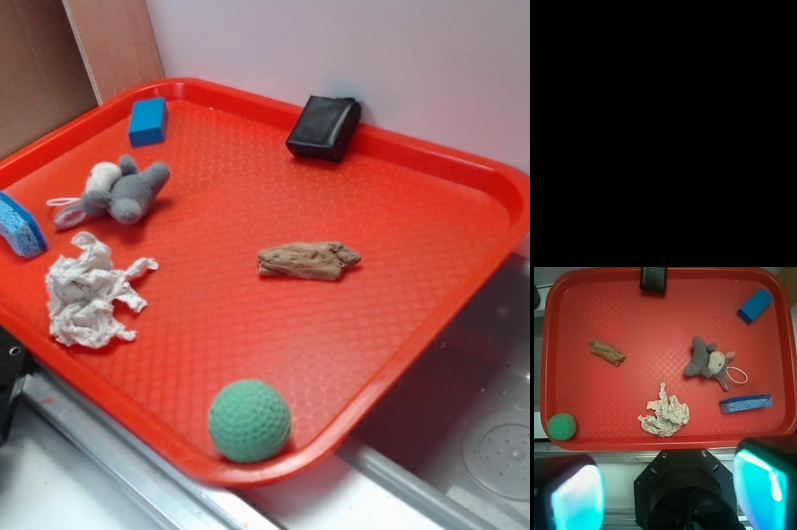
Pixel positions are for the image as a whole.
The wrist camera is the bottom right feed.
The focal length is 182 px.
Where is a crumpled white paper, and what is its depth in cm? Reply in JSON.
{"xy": [664, 413], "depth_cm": 26.7}
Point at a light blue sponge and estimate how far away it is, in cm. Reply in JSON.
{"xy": [745, 403], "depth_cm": 26.7}
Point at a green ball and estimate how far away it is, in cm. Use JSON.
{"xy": [562, 426], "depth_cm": 25.0}
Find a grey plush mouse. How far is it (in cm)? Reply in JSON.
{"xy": [708, 363], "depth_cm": 25.5}
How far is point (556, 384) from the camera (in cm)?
28.0
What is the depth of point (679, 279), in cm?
29.8
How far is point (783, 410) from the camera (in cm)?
28.8
